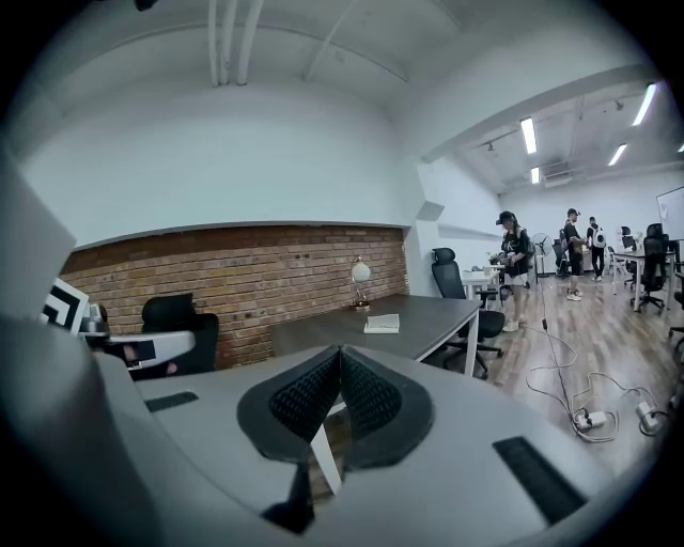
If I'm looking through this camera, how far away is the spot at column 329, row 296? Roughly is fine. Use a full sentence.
From the look of it, the spot at column 329, row 296 is 1.22 meters from the camera.
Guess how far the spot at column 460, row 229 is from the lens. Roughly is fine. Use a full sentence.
The photo places the spot at column 460, row 229 at a depth of 2.20 meters.
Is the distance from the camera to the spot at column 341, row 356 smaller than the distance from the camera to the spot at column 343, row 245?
yes
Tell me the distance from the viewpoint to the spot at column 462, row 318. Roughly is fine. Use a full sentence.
Looking through the camera, the spot at column 462, row 318 is about 0.69 meters away.
